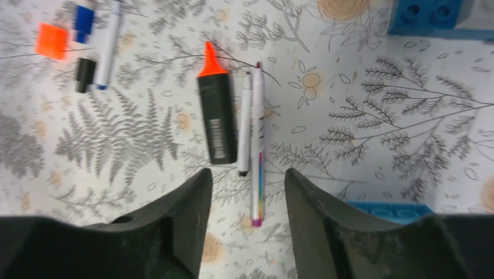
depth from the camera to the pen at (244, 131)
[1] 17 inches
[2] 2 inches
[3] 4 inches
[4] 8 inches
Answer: 4
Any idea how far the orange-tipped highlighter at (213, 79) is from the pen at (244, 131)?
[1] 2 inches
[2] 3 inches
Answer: 1
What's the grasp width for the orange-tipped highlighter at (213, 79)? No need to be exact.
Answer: 1 inch
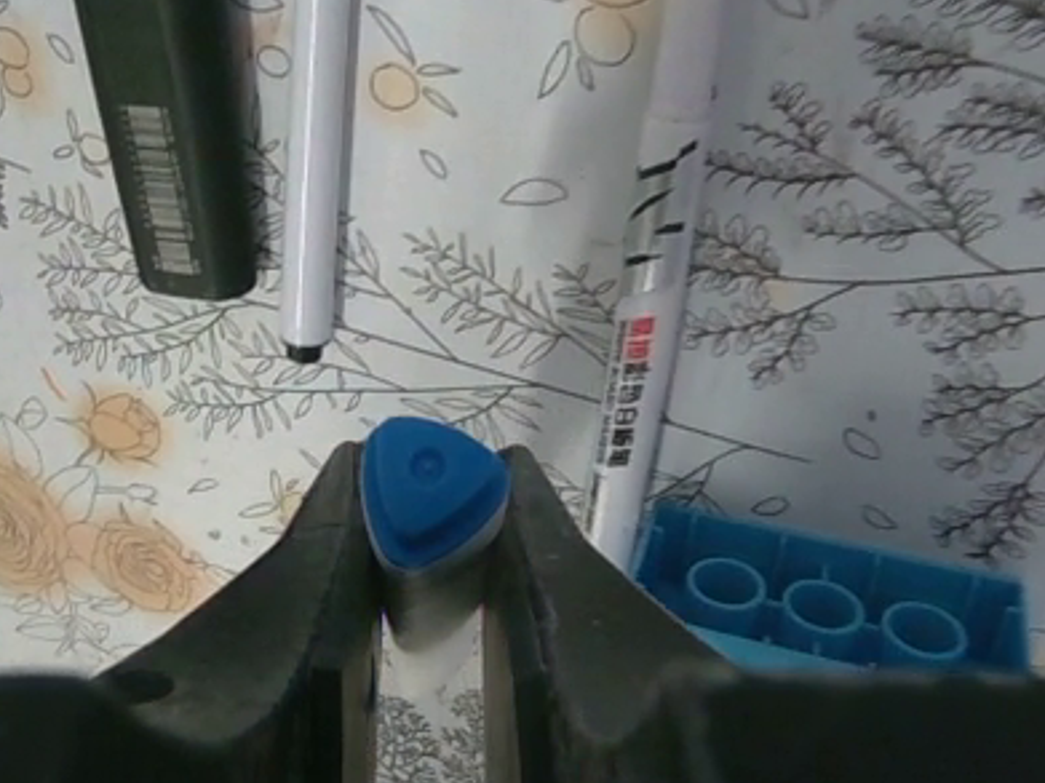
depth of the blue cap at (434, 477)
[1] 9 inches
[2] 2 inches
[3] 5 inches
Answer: 3
